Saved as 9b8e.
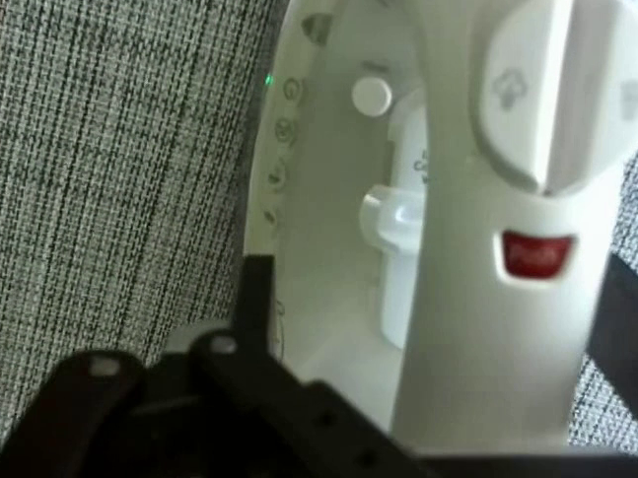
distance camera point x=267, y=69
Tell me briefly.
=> Approximately 0.235 metres.
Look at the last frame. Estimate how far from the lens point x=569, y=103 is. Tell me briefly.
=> 0.112 metres or so.
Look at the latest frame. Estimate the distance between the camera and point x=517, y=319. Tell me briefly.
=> Estimated at 0.126 metres.
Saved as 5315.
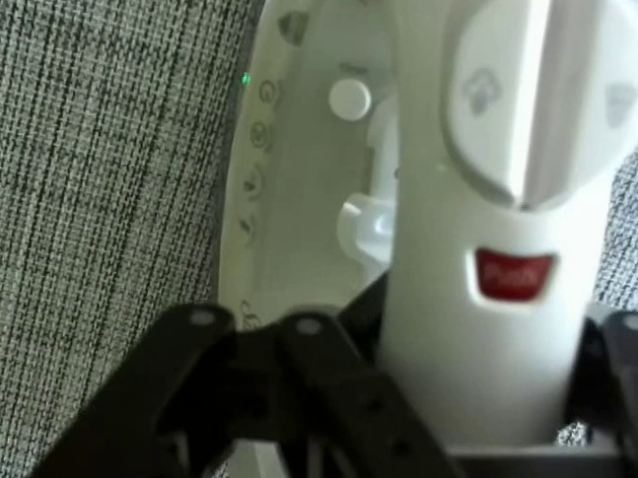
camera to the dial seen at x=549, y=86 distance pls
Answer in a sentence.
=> The depth is 0.106 metres.
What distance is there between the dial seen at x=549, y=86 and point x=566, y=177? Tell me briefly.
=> Around 0.014 metres.
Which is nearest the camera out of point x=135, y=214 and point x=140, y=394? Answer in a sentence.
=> Point x=140, y=394 is in front.
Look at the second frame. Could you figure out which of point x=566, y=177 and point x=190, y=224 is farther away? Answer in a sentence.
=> Point x=190, y=224 is further.
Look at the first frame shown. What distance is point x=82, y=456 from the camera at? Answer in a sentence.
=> The camera is 0.094 metres from point x=82, y=456.
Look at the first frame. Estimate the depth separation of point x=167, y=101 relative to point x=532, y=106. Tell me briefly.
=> Close to 0.127 metres.
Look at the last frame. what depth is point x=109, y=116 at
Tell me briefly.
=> 0.229 metres.
